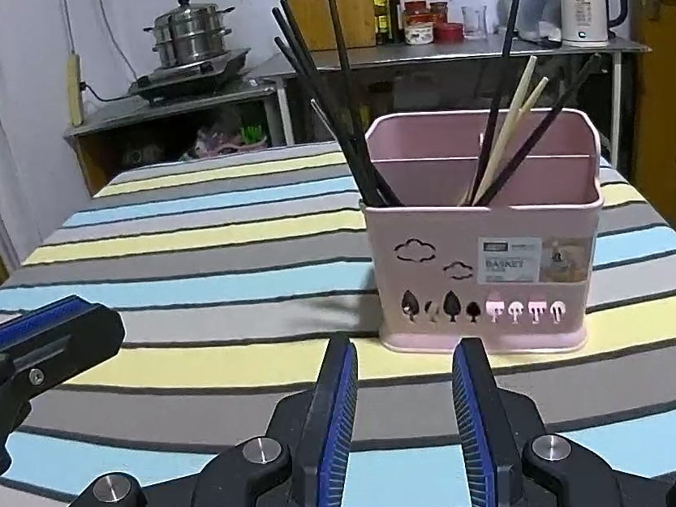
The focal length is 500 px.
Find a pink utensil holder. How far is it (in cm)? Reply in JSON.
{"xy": [501, 272], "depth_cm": 29.7}
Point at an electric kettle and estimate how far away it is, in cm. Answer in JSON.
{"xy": [587, 5], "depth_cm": 122.0}
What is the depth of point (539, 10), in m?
1.439
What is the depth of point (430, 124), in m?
0.354
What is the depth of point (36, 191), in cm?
118.4
